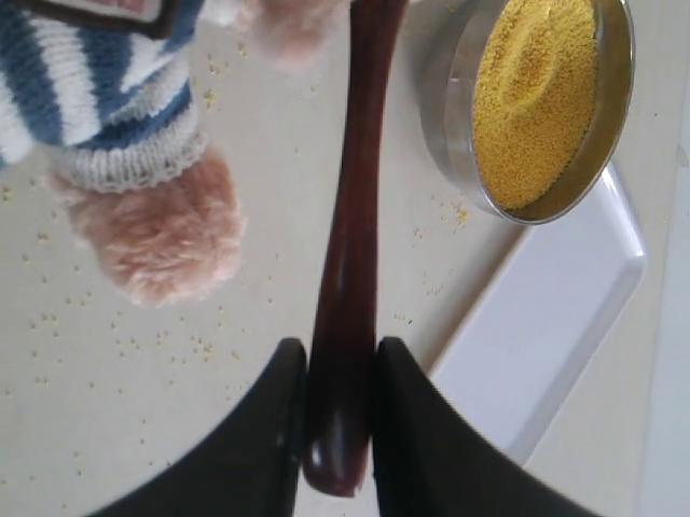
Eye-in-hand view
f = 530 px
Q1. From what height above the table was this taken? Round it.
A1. 24 cm.

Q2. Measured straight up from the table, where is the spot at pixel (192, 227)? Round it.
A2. 10 cm.

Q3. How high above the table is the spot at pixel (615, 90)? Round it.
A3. 6 cm.

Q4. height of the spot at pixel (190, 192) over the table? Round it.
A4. 9 cm.

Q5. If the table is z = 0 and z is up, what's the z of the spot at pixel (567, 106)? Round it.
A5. 4 cm.

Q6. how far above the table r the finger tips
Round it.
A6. 16 cm.

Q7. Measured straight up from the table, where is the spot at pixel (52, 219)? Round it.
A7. 0 cm.

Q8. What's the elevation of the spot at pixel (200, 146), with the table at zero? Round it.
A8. 8 cm.

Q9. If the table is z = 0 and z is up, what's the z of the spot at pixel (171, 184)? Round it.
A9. 9 cm.

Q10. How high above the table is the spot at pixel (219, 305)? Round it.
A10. 0 cm.

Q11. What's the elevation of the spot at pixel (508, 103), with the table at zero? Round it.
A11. 4 cm.

